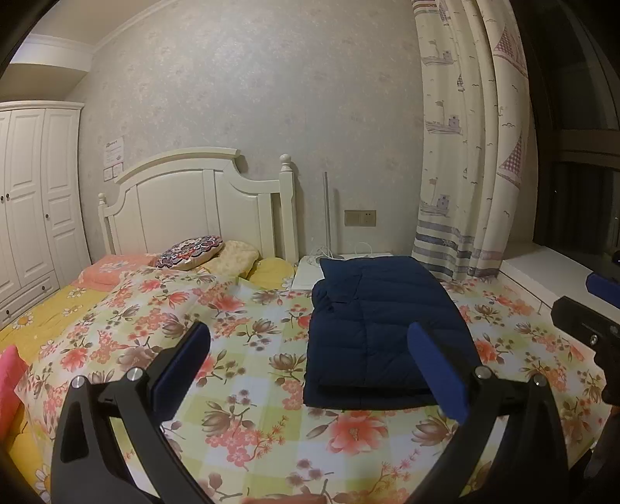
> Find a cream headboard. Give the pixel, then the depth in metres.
<194, 202>, 1.278 metres
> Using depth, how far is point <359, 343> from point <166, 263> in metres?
Straight line: 1.036 metres.
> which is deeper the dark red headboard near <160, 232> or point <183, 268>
I can't see the dark red headboard here.
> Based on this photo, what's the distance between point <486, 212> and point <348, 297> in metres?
Somewhere around 0.537 metres.
